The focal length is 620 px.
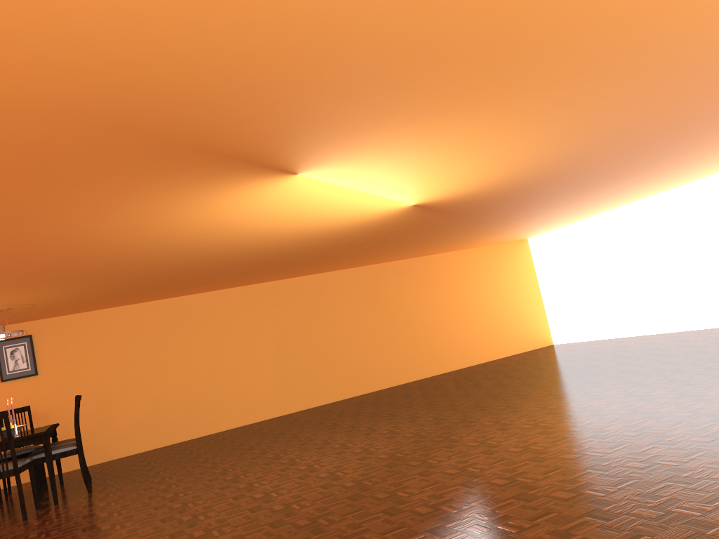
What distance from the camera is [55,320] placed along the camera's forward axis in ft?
23.2

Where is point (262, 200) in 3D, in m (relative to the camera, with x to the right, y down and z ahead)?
(-0.59, -0.42, 3.76)

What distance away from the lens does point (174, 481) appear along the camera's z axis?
4.77 metres

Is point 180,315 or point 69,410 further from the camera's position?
point 180,315

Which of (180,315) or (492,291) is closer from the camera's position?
(180,315)

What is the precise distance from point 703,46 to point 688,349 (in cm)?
399

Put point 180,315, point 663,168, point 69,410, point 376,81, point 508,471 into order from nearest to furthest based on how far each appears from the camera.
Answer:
1. point 376,81
2. point 508,471
3. point 663,168
4. point 69,410
5. point 180,315

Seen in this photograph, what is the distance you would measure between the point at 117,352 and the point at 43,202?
4.74 m

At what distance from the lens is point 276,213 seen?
4188 millimetres

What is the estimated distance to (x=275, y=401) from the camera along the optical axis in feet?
25.9

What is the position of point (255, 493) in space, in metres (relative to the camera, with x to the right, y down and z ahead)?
(-0.63, 1.35, 3.77)

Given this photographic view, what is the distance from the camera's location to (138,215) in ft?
11.5

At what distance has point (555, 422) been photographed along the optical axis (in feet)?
13.0

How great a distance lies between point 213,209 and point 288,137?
1.15m

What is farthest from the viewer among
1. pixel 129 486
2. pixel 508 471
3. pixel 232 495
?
pixel 129 486

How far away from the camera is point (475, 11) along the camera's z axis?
196 cm

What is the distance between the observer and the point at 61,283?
506 centimetres

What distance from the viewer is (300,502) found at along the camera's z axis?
10.8ft

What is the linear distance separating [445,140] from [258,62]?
1.56 metres

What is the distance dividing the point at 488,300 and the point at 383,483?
252 inches

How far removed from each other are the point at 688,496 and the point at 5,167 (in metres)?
2.80

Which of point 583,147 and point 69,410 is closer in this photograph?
point 583,147

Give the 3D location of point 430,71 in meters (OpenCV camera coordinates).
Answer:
(0.27, -0.75, 2.36)
